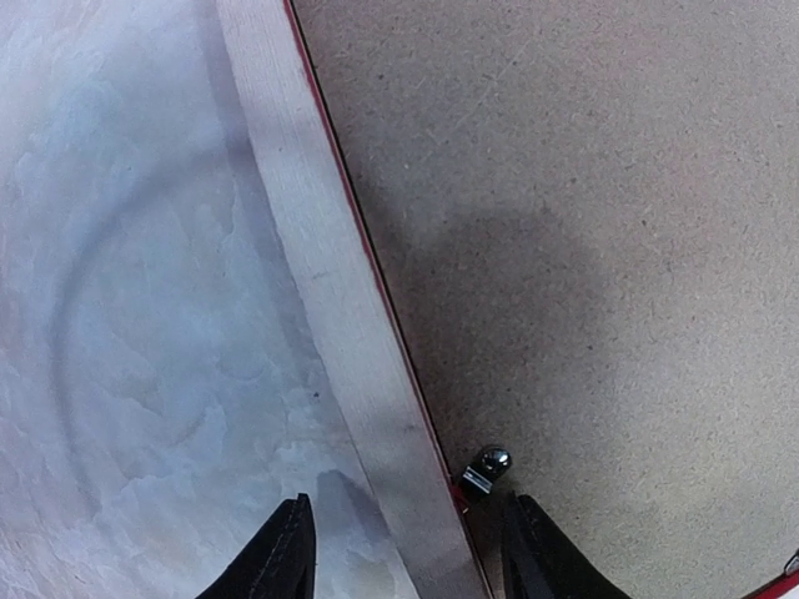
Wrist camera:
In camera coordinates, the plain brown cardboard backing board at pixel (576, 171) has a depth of 3.4 inches.
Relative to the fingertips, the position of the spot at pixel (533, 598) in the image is lower.
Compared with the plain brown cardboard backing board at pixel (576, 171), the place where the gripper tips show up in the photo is lower.
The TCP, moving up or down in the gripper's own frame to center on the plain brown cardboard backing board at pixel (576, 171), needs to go 2.9 inches up.
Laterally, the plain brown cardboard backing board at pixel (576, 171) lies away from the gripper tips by 1.4 inches to the right.
